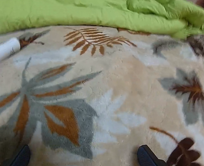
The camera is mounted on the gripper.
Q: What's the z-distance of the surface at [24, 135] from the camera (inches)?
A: 3.7 inches.
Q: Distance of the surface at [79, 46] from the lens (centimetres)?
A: 22.9 centimetres.
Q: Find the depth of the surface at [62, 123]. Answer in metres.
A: 0.109 metres.
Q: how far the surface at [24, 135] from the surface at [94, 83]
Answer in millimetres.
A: 95 millimetres.
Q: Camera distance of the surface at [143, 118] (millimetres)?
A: 126 millimetres.
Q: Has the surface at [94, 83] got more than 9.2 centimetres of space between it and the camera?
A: Yes.
